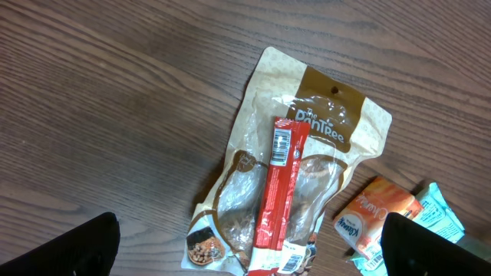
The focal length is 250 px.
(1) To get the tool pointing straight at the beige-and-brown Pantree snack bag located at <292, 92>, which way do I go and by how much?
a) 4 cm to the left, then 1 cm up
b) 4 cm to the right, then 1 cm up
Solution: b)
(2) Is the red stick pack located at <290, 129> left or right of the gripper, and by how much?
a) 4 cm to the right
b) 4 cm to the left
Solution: a)
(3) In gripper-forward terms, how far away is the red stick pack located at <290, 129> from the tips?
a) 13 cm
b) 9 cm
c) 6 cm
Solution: a)
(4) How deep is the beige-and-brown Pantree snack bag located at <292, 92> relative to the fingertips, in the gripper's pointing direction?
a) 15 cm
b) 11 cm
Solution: a)
